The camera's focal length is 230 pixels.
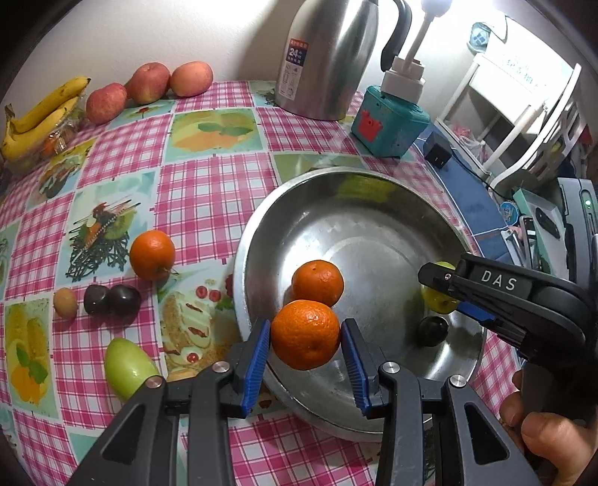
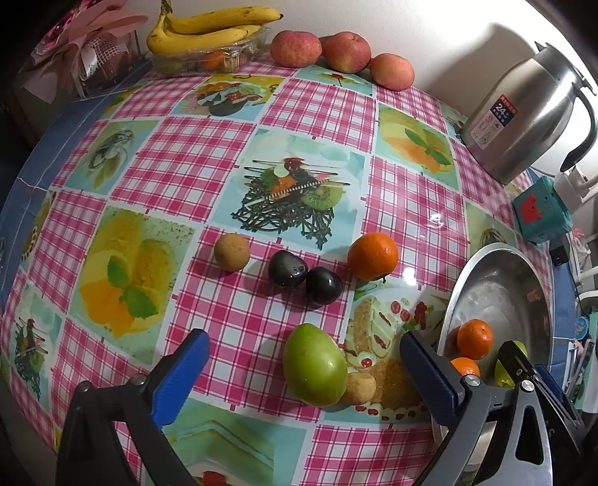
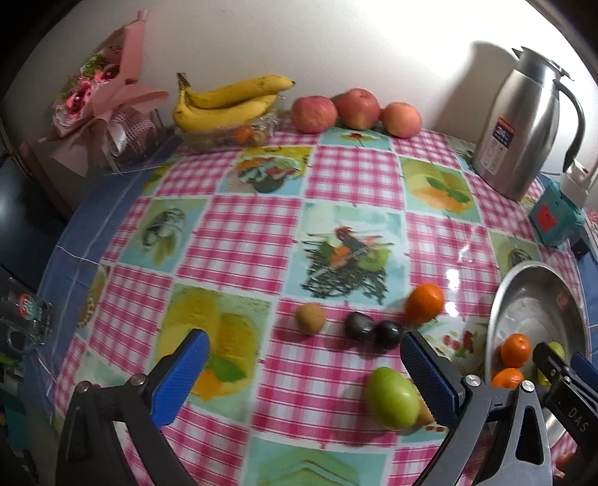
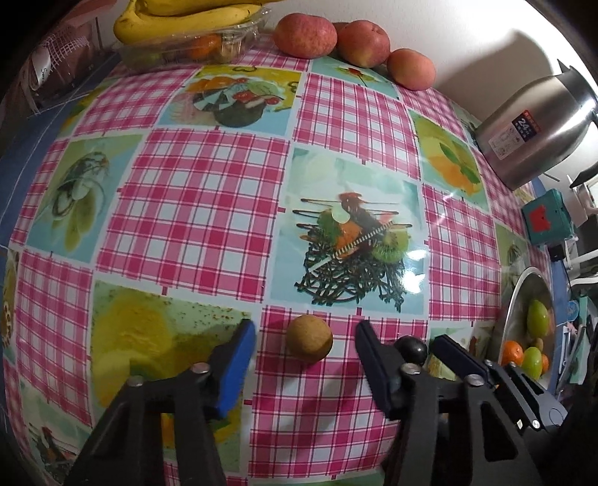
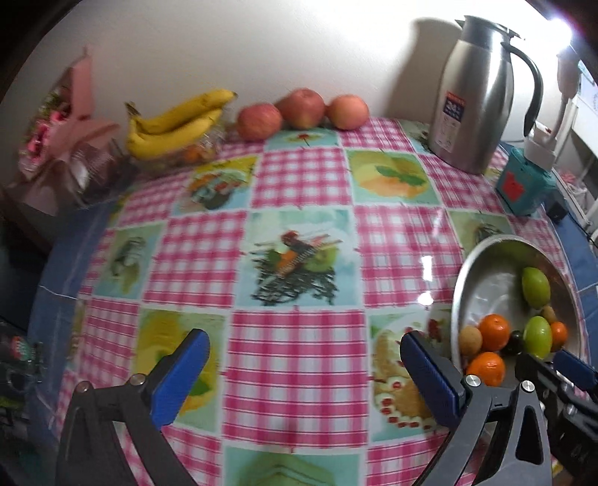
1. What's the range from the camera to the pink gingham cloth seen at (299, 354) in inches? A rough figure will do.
Measured from the camera, the pink gingham cloth seen at (299, 354) is 7 inches away.
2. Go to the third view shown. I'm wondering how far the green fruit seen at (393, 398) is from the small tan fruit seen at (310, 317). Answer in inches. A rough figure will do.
The distance separating the small tan fruit seen at (310, 317) and the green fruit seen at (393, 398) is roughly 4 inches.
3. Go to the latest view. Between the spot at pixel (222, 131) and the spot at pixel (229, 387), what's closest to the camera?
When the spot at pixel (222, 131) and the spot at pixel (229, 387) are compared by distance to the camera, the closer is the spot at pixel (229, 387).
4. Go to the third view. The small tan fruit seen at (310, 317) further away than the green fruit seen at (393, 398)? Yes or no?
yes
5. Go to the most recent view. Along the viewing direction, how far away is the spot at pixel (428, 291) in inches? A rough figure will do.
Relative to the camera, the spot at pixel (428, 291) sits at a depth of 8 inches.
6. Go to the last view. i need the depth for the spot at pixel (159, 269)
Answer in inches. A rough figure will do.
As far as I can tell, the spot at pixel (159, 269) is 10 inches from the camera.
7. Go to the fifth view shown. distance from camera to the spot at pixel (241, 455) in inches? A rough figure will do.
As far as I can tell, the spot at pixel (241, 455) is 6 inches from the camera.
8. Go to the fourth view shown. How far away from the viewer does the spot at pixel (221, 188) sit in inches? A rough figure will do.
As far as I can tell, the spot at pixel (221, 188) is 6 inches from the camera.
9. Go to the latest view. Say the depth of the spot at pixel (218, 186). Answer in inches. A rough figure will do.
Looking through the camera, the spot at pixel (218, 186) is about 12 inches away.
